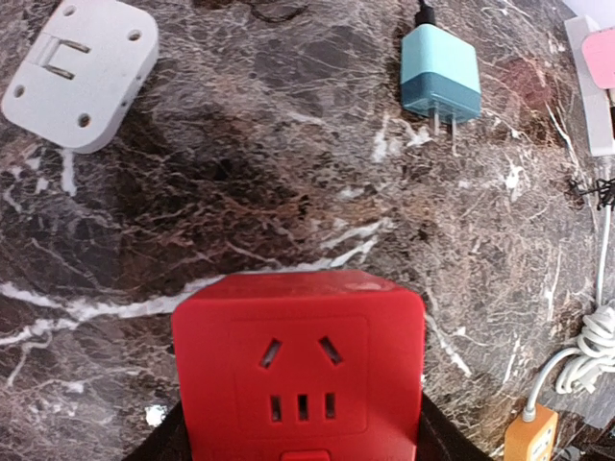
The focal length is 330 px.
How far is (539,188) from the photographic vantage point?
8.29 inches

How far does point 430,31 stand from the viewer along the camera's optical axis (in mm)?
139

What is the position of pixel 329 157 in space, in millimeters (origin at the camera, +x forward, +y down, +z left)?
(152, -35, -14)

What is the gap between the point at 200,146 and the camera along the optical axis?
133 mm

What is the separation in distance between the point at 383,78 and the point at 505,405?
0.905 ft

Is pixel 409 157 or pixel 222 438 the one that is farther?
pixel 409 157

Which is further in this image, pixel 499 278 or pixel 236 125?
pixel 499 278

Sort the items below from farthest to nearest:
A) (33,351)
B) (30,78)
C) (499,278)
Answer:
(499,278) → (33,351) → (30,78)

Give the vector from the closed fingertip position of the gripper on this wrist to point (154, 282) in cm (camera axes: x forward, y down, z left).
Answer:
(3.8, -3.2, 6.4)

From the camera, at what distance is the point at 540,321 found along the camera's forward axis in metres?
0.225

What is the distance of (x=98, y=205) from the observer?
121mm

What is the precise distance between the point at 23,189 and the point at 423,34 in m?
0.204

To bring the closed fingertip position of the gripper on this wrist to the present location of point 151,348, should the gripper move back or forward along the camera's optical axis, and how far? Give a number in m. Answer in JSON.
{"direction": "forward", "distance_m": 0.039}

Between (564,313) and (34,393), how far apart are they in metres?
0.409

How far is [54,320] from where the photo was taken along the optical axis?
116mm

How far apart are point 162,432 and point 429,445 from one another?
0.065 meters

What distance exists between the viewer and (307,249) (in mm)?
152

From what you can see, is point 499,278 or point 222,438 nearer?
point 222,438

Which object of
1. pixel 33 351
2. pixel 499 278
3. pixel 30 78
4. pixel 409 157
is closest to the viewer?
pixel 30 78

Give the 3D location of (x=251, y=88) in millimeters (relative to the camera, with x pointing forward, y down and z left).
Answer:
(138, -64, 22)

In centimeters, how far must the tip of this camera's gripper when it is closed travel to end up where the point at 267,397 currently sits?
3.0

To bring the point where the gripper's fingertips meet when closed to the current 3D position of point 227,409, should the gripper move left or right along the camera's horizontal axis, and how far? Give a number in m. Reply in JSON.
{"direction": "left", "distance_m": 0.019}

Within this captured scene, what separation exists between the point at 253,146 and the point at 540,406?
0.338 m

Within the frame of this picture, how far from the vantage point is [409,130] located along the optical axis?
166 millimetres

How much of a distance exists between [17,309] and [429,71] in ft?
0.735

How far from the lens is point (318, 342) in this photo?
7.1 cm

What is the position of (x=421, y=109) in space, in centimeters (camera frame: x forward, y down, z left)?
(15.6, -6.4, -6.4)
